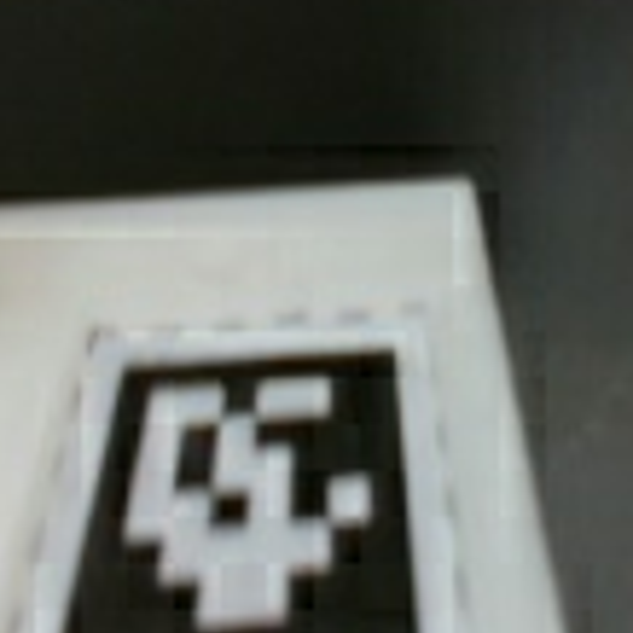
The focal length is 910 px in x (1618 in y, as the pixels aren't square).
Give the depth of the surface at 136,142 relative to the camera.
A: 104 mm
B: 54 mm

A

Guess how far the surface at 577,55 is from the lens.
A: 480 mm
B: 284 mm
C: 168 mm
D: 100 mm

D

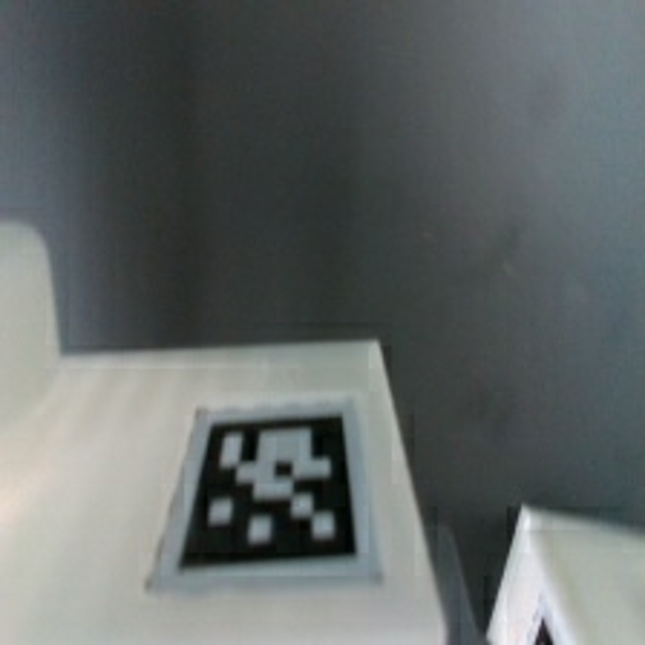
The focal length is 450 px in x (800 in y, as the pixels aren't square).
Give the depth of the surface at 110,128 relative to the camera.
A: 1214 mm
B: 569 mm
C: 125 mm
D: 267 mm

C

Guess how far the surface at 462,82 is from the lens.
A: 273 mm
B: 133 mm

B

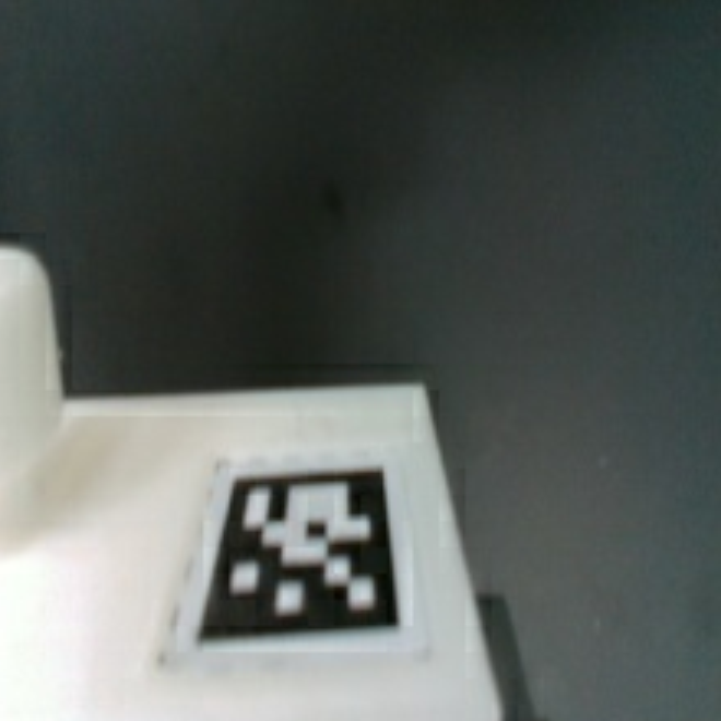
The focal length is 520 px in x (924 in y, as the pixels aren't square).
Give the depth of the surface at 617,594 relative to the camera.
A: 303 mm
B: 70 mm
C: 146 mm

C

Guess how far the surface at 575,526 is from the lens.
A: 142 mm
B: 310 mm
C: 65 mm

A

